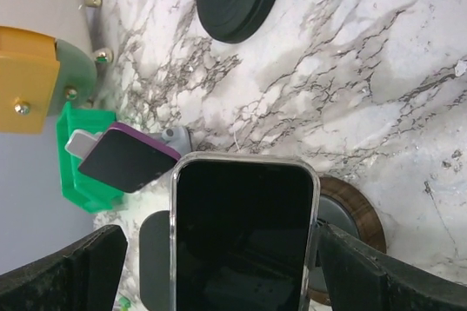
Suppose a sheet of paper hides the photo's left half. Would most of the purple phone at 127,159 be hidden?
Yes.

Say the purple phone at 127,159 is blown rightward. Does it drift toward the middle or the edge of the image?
The middle.

